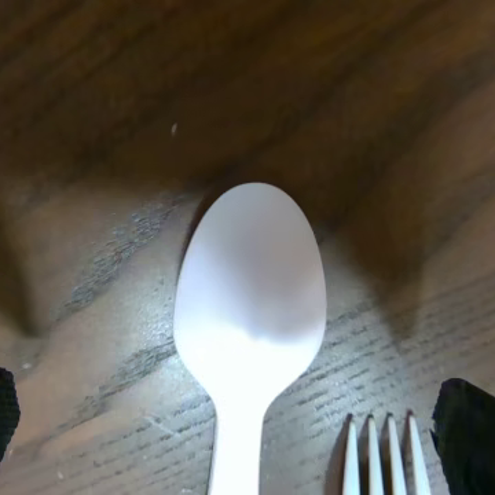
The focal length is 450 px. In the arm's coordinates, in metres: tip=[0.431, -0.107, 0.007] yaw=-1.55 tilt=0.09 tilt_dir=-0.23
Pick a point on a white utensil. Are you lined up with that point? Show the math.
White utensil: at (250, 289)
Going straight down, the gripper lands at: (219, 381)
Error right in the picture ≈ 0.006 m
Error up in the picture ≈ 0.023 m
Picture right, in the arm's axes = (cos(yaw), sin(yaw)) = (cos(-1.55), sin(-1.55)) = (0.021, -1.000)
Picture up, in the arm's axes = (-sin(yaw), cos(yaw)) = (1.000, 0.021)
Move = error right · picture right + error up · picture up = 0.006 · (0.021, -1.000) + 0.023 · (1.000, 0.021) = (0.023, -0.006) m
Target = tip + move = (0.431, -0.107) + (0.023, -0.006) = (0.454, -0.113) m
Distance to move = √(0.023² + (-0.006)²) = 0.024 m
Lined up (within 0.02 m)? 0.024 ≥ 0.02, so no
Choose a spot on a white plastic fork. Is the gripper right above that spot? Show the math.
White plastic fork: at (352, 459)
Going straight down, the gripper lands at: (219, 381)
Error right in the picture ≈ 0.035 m
Error up in the picture ≈ -0.029 m
Picture right, in the arm's axes = (cos(yaw), sin(yaw)) = (cos(-1.55), sin(-1.55)) = (0.021, -1.000)
Picture up, in the arm's axes = (-sin(yaw), cos(yaw)) = (1.000, 0.021)
Move = error right · picture right + error up · picture up = 0.035 · (0.021, -1.000) + (-0.029) · (1.000, 0.021) = (-0.028, -0.036) m
Target = tip + move = (0.431, -0.107) + (-0.028, -0.036) = (0.403, -0.143) m
Distance to move = √((-0.028)² + (-0.036)²) = 0.046 m
Lined up (within 0.02 m)? 0.046 ≥ 0.02, so no
